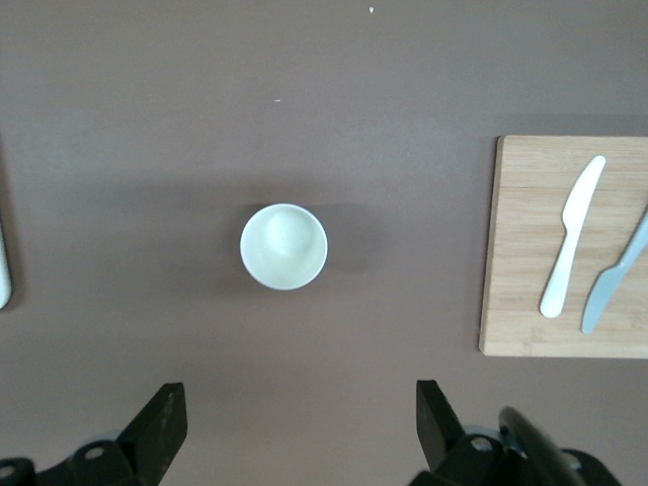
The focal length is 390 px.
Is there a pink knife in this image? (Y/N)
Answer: N
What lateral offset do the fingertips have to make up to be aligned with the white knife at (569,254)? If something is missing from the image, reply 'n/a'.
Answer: Roughly 27 centimeters to the right.
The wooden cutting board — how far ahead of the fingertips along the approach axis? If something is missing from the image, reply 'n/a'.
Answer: I'd say 25 centimeters.
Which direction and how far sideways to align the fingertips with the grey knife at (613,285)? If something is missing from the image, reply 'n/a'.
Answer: Best guess: 32 centimeters to the right.
